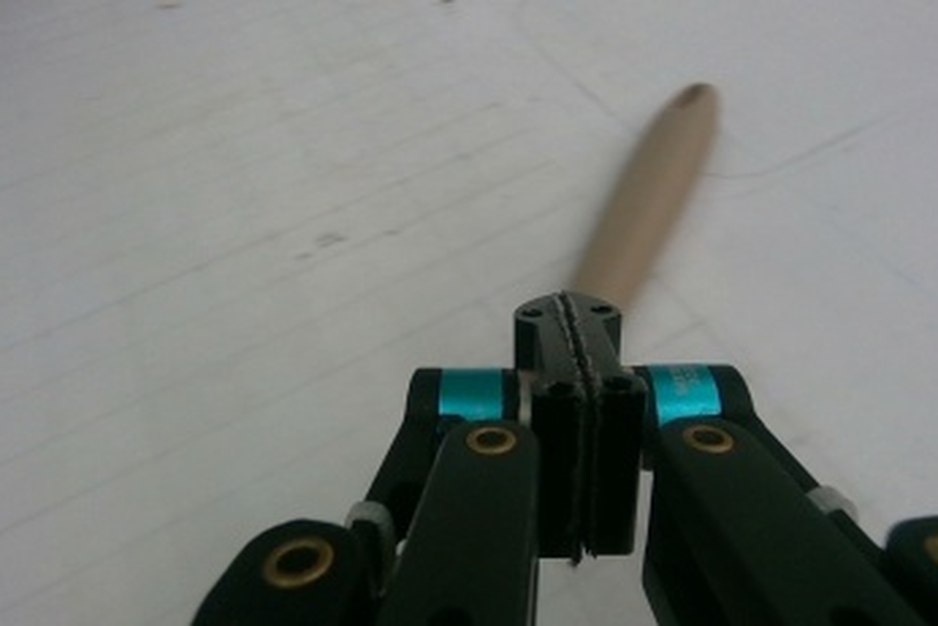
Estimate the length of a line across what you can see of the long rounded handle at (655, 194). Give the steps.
Actual size ≈ 2.2 cm
Endpoints: (620, 177), (681, 207)
Apparent size = √((681 − 620)² + (207 − 177)²) = 68 px
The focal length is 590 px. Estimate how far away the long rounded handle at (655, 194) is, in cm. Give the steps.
Distance from the camera = focal length × actual size / apparent size = 590 × 2.2 / 68 = 19.1 cm
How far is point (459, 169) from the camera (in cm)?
20.2
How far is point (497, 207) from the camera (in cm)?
19.1
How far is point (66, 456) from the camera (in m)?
0.151
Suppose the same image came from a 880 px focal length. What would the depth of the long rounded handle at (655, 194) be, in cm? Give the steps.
Distance from the camera = focal length × actual size / apparent size = 880 × 2.2 / 68 = 28.5 cm
